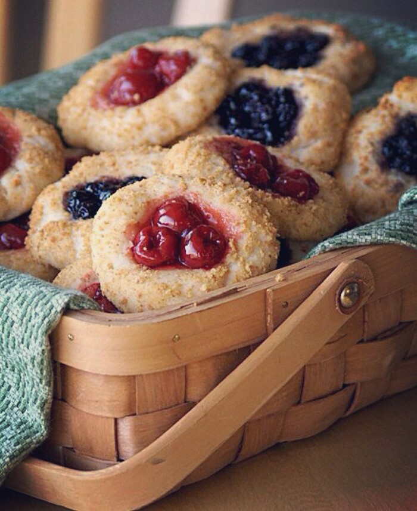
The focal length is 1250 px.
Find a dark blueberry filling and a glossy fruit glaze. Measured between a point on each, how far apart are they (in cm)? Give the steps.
Dark blueberry filling: pixel (284, 50), depth ≈ 56.8 cm
Glossy fruit glaze: pixel (265, 169), depth ≈ 45.2 cm
Gap across the image ≈ 6.3 cm
Depth gap = 56.8 - 45.2 = 11.6 cm
Straight-line distance = √(gap across the image² + depth gap²) = √(6.3² + 11.6²) = 13.2 cm
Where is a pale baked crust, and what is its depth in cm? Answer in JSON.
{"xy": [184, 281], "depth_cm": 40.0}
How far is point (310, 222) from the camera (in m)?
0.451
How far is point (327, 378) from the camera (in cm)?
41.2
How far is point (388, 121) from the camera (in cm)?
50.8
